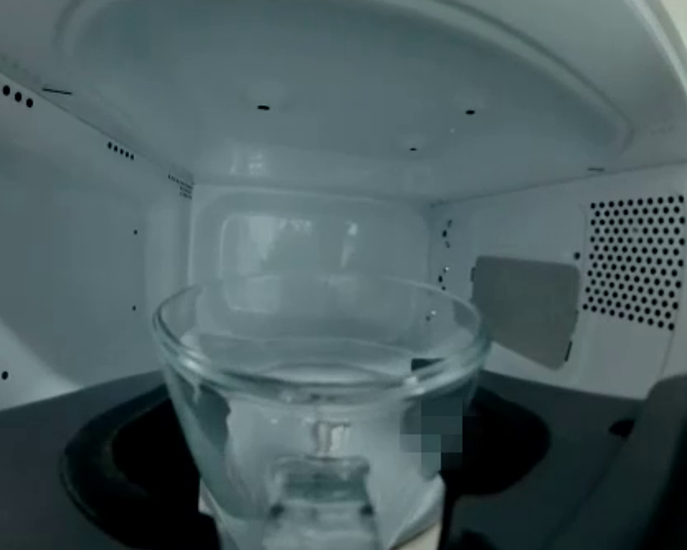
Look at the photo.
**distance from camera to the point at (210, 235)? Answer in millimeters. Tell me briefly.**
The range from the camera to the point at (210, 235) is 246 mm.

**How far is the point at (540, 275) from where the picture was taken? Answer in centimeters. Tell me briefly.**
The point at (540, 275) has a depth from the camera of 16.0 cm.

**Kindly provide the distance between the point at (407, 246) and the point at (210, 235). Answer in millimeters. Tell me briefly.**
As the crow flies, the point at (407, 246) to the point at (210, 235) is 226 mm.

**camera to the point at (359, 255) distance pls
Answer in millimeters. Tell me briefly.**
The z-distance from the camera to the point at (359, 255) is 287 mm.

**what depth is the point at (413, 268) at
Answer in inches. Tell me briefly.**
Looking through the camera, the point at (413, 268) is about 11.8 in away.

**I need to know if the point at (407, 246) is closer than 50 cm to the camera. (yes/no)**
yes

